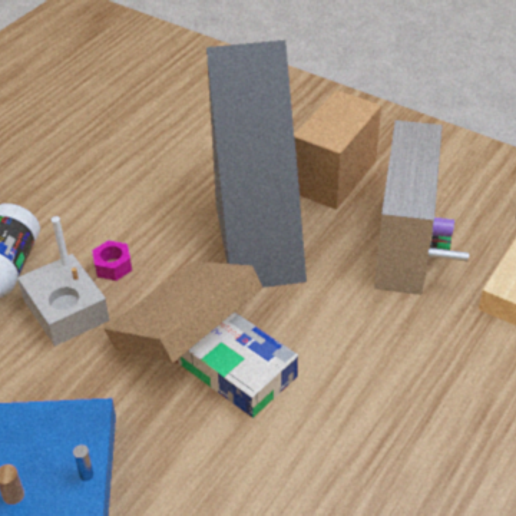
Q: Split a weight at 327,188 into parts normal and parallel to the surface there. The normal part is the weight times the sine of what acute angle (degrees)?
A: 0 deg.
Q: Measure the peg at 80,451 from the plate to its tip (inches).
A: 1.2 in.
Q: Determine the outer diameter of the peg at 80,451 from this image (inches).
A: 0.4 in.
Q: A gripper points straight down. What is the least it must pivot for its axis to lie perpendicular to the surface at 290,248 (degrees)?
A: 57 deg.
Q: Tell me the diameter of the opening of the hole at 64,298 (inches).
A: 1.0 in.
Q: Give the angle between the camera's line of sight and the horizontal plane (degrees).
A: 45 deg.
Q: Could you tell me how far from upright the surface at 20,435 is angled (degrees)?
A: 90 deg.
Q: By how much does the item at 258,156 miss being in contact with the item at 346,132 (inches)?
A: 0.4 in.
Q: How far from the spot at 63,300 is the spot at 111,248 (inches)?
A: 2.9 in.
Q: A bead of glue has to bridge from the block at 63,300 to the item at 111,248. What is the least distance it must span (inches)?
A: 0.5 in.
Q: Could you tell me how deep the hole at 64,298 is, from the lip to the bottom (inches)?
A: 0.4 in.
